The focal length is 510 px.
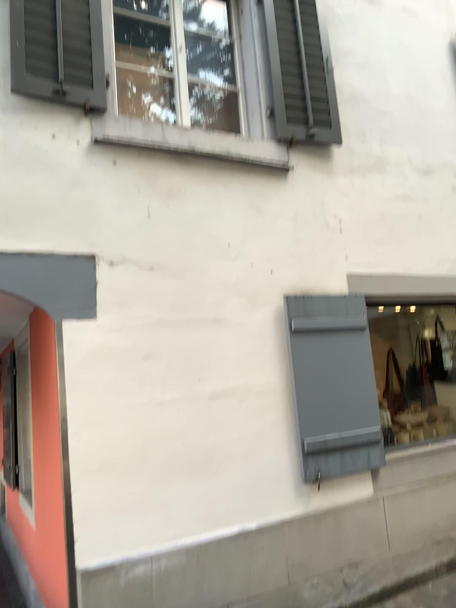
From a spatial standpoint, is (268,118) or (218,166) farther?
(268,118)

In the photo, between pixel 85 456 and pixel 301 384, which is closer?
pixel 85 456

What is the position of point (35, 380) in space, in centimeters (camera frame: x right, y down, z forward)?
(-110, 44, 289)

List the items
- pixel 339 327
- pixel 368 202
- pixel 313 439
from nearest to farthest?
1. pixel 313 439
2. pixel 339 327
3. pixel 368 202

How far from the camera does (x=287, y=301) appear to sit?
3396mm

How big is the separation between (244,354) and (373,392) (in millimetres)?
1020

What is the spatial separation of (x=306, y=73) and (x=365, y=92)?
2.17 feet

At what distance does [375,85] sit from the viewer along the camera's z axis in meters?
4.28

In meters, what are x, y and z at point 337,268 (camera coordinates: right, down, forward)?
(0.79, -0.25, 3.71)

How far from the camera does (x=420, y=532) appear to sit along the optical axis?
143 inches

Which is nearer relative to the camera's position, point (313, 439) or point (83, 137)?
point (83, 137)

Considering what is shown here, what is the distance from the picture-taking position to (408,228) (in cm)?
413

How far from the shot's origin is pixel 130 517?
2.72 m

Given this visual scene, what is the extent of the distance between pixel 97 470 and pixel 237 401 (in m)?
0.93

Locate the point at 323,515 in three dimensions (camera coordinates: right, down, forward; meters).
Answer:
(0.61, 1.37, 3.27)

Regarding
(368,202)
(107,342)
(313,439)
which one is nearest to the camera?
(107,342)

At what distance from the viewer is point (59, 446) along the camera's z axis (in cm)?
279

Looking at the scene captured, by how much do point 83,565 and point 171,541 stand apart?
0.48 m

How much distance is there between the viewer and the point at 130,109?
355 centimetres

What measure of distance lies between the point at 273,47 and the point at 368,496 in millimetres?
3268

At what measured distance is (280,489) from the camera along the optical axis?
3.18m

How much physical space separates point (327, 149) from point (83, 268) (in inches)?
83.1

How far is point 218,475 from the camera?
3.01 m
